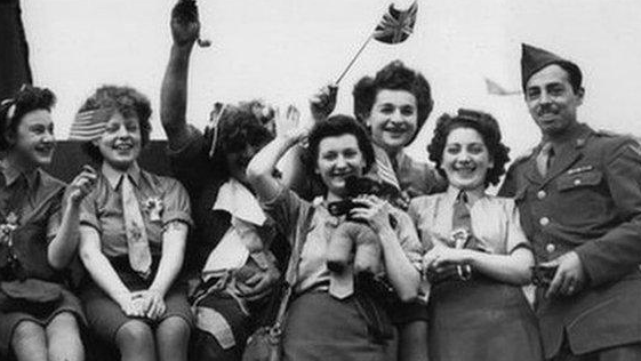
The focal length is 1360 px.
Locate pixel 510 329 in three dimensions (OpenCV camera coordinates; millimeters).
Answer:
(566, 445, 4066)

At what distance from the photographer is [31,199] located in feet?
14.2

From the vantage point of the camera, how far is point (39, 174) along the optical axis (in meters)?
4.41

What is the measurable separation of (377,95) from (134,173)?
0.84 meters

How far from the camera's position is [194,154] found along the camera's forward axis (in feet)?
14.6

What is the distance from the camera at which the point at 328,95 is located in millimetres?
4283

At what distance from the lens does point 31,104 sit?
4.43 m

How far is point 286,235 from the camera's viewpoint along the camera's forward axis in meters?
4.17

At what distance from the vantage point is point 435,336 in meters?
4.08

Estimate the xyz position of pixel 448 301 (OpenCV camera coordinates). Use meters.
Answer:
(0.39, 0.36, 4.11)

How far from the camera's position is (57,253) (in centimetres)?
414

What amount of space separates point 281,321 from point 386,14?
127cm

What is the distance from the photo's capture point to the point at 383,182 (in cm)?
421

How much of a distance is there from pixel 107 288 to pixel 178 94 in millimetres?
673

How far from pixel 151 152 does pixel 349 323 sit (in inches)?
44.9

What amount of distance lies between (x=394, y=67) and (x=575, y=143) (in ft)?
2.14

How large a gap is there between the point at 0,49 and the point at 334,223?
7.74ft

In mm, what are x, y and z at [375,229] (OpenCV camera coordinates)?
(160, 142, 3978)
